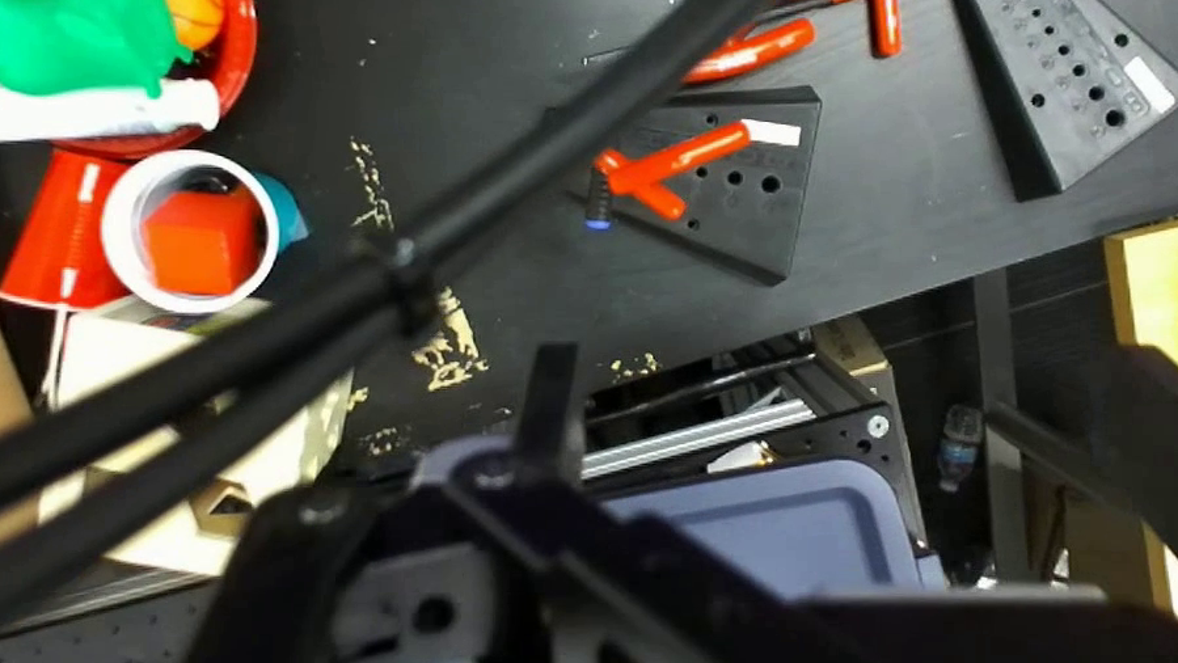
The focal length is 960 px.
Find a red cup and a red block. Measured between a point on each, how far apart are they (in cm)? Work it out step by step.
Red cup: at (70, 228), depth: about 61.8 cm
Red block: at (202, 243), depth: about 56.7 cm
Gap across the image: about 11.0 cm
Depth gap = 61.8 - 56.7 = 5.1 cm
Distance = sqrt(gap across the image^2 + depth gap^2) = sqrt(11.0^2 + 5.1^2) = 12.1 cm
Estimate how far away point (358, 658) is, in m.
0.11
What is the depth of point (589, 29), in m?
0.70
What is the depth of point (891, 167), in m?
0.74
